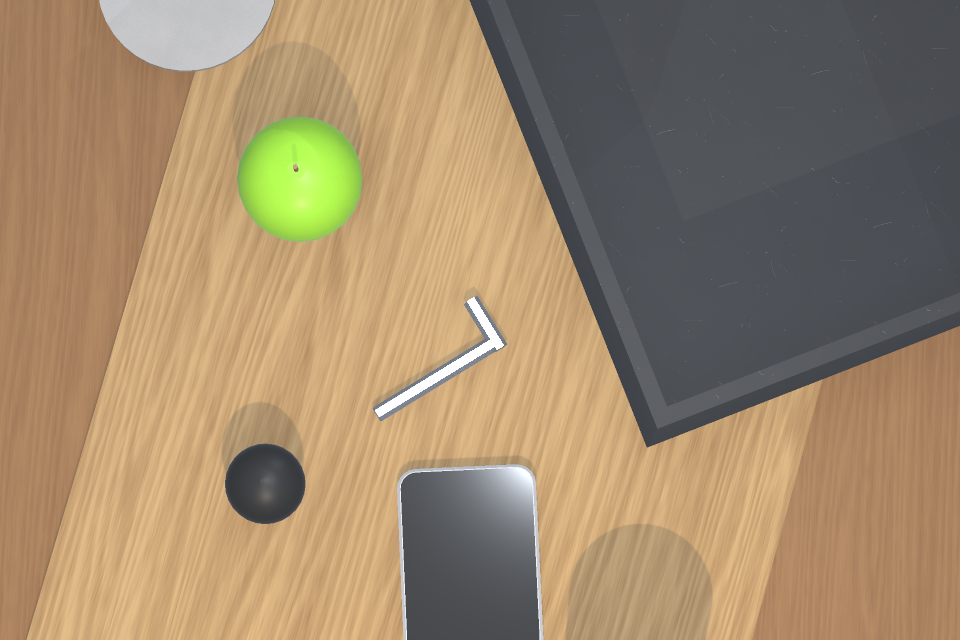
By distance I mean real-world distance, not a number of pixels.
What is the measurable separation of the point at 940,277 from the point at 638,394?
0.657 ft

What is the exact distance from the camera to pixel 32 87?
5.852 feet

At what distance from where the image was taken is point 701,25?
5.838ft

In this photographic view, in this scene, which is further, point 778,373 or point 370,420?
point 370,420

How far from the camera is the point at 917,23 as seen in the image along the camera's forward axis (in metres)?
1.779

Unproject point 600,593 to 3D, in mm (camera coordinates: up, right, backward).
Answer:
(-147, 65, -1746)

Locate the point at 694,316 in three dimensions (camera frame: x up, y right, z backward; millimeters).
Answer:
(2, 116, -1760)

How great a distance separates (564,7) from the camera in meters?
1.781

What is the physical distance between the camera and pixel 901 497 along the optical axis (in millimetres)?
1754

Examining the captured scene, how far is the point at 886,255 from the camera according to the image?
1764 mm

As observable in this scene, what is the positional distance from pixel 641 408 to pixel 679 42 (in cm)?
21.9

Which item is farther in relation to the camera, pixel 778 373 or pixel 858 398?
pixel 858 398

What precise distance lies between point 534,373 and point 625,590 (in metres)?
0.127

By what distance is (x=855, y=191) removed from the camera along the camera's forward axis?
1768mm

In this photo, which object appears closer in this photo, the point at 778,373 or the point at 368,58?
the point at 778,373

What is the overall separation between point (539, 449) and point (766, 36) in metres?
0.258

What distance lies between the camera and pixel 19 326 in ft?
5.800
